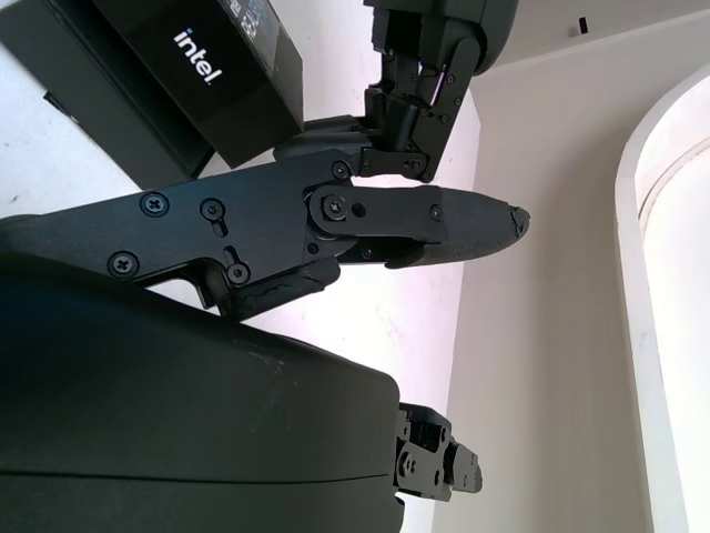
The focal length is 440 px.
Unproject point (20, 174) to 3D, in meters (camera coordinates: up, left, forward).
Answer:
(0.038, 0.140, 0.175)

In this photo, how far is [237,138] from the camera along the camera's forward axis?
0.208m

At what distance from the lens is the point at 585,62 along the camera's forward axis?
114.8 cm

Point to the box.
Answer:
(212,67)

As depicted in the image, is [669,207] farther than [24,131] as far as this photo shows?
Yes

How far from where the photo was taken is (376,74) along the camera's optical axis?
0.491 m

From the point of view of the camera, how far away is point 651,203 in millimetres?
821

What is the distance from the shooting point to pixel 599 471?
607 mm

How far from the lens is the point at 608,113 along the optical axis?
3.331 ft

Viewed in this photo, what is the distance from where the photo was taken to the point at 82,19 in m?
0.162

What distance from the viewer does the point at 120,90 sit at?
0.573 feet

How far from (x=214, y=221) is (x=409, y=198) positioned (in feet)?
0.142

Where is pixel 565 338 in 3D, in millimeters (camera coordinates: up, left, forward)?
(-122, -348, 753)

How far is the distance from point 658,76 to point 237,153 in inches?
45.53

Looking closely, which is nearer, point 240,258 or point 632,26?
point 240,258

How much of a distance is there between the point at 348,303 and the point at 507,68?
46.14 inches

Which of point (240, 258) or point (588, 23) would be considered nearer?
point (240, 258)

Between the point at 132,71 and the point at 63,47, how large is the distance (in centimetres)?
2.4
